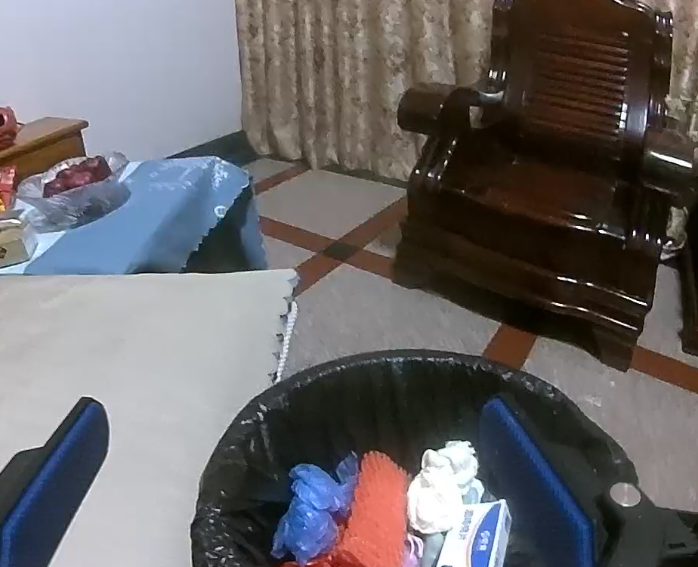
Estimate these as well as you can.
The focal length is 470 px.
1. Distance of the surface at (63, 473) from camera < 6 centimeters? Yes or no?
no
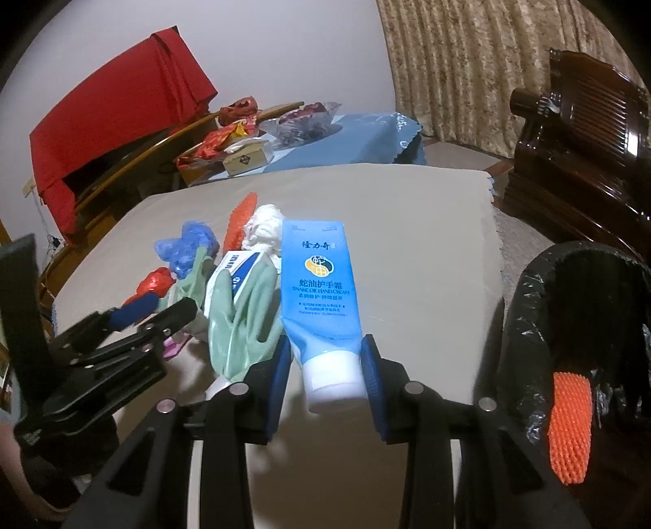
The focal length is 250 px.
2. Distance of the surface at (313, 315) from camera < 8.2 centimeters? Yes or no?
no
